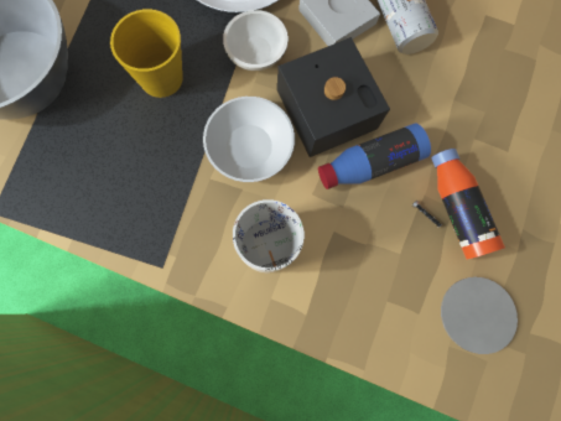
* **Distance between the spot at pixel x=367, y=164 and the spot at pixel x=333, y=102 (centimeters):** 8.3 cm
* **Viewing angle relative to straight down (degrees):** 12°
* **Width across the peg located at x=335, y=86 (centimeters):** 2.4 cm
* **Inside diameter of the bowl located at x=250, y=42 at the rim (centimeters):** 7.4 cm
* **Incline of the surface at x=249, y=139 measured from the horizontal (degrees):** 0°
